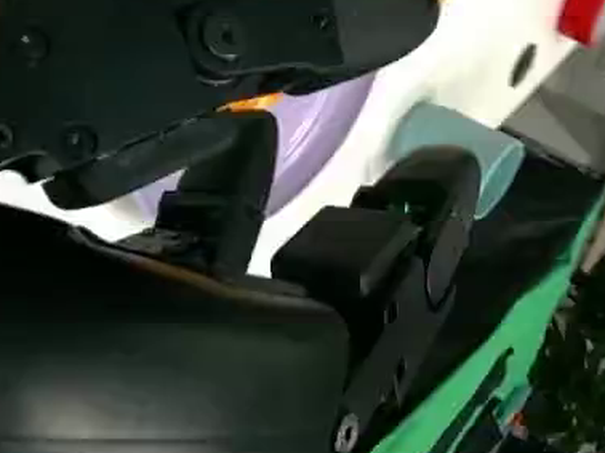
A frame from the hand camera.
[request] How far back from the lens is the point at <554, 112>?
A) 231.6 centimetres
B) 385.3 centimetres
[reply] A)
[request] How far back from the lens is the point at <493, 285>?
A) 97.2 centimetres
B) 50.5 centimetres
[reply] A)
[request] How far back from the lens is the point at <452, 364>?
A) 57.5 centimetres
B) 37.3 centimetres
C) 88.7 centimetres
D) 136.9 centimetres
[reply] C)
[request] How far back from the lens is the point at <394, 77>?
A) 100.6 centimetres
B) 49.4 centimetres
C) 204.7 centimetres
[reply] B)
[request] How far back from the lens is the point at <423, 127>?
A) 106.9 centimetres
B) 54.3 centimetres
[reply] B)
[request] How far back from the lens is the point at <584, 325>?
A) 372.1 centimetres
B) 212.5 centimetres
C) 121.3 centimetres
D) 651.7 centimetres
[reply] A)
